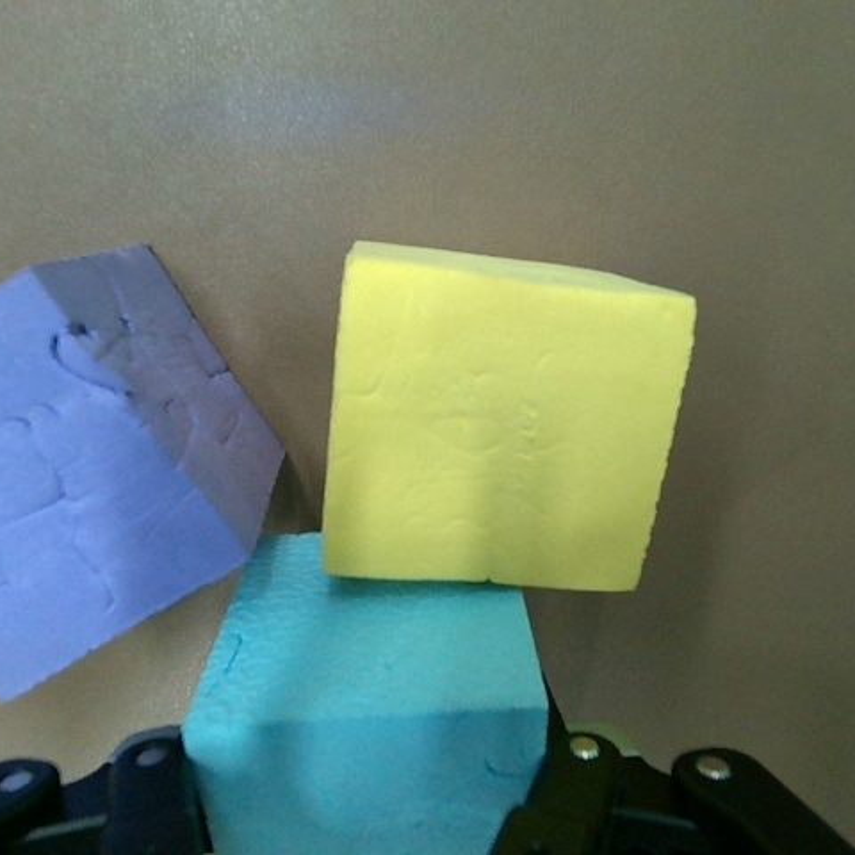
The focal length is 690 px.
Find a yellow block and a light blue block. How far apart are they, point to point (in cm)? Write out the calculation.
Yellow block: pixel (508, 390), depth ≈ 12.2 cm
Light blue block: pixel (366, 720), depth ≈ 10.6 cm
Offset across the image ≈ 5.7 cm
Depth offset = 12.2 - 10.6 = 1.6 cm
Straight-line distance = √(offset across the image² + depth offset²) = √(5.7² + 1.6²) = 5.9 cm
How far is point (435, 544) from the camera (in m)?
0.130
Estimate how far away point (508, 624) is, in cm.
12.7
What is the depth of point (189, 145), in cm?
15.8
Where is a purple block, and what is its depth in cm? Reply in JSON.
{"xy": [68, 462], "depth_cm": 11.8}
